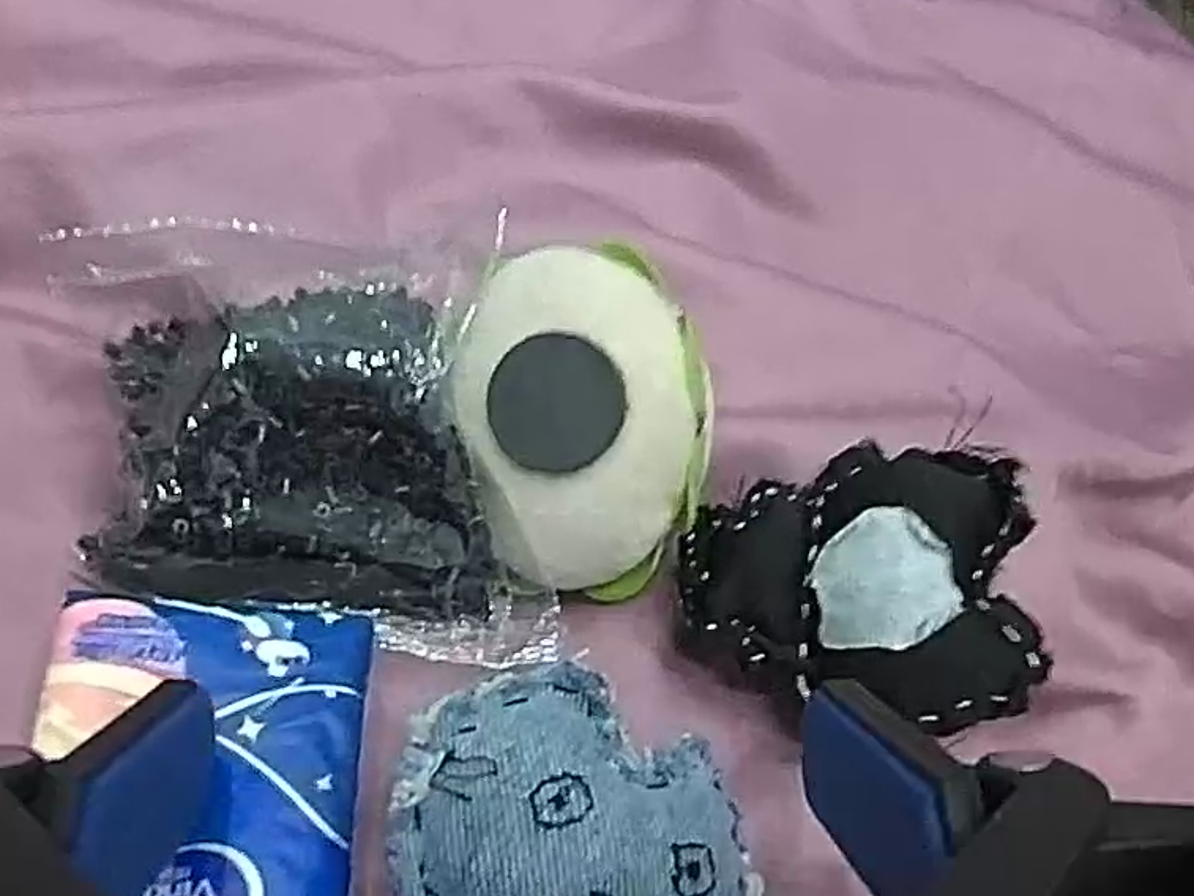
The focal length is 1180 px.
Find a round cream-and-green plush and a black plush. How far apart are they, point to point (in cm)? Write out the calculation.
Round cream-and-green plush: at (582, 426), depth ≈ 19.6 cm
Black plush: at (874, 600), depth ≈ 19.1 cm
Difference in the image plane ≈ 5.7 cm
Depth difference = 19.6 - 19.1 = 0.5 cm
Distance = √(difference in the image plane² + depth difference²) = √(5.7² + 0.5²) = 5.7 cm
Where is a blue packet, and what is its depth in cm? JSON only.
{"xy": [275, 789], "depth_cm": 15.8}
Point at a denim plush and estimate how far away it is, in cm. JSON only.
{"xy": [574, 852], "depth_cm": 16.3}
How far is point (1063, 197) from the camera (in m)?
0.298
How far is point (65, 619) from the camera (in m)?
0.175
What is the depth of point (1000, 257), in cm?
28.2
